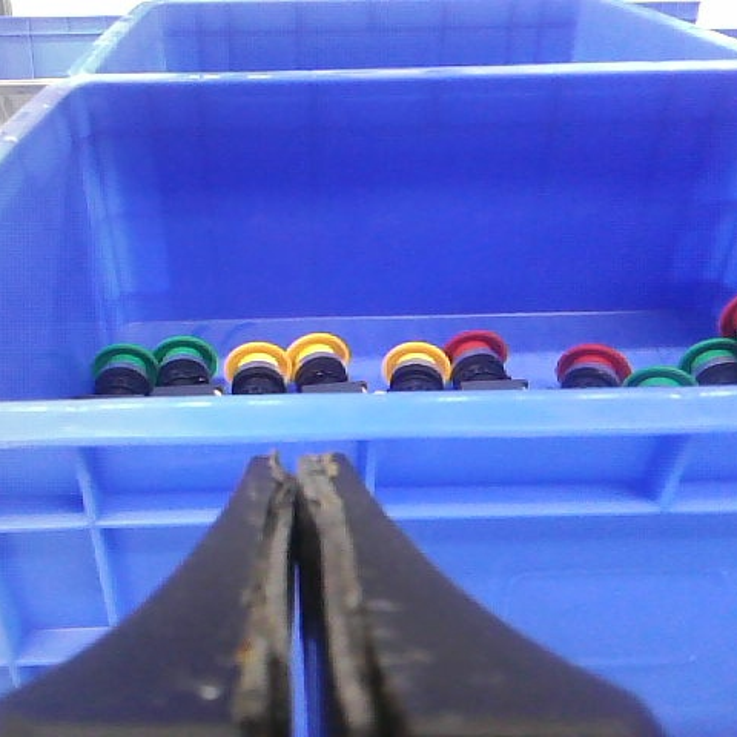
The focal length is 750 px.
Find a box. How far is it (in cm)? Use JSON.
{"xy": [215, 37], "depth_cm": 70.4}
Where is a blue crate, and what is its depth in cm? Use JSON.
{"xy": [3, 46], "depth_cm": 135.6}
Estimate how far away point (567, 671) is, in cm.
6.0
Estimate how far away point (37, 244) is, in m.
0.348
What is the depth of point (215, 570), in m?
0.080
